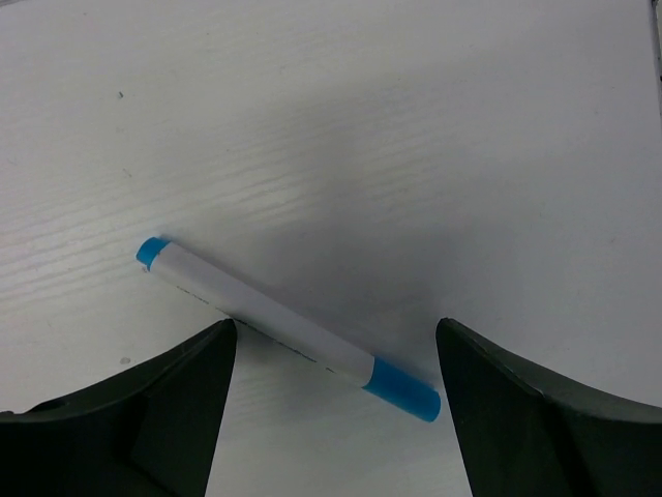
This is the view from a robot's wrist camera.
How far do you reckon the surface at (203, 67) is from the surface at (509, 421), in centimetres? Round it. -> 13 centimetres
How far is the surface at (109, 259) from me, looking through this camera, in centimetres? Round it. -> 14 centimetres
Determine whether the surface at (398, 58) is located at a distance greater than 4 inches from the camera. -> Yes
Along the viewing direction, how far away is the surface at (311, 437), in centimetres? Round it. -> 16 centimetres
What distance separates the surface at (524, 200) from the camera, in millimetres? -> 146 millimetres
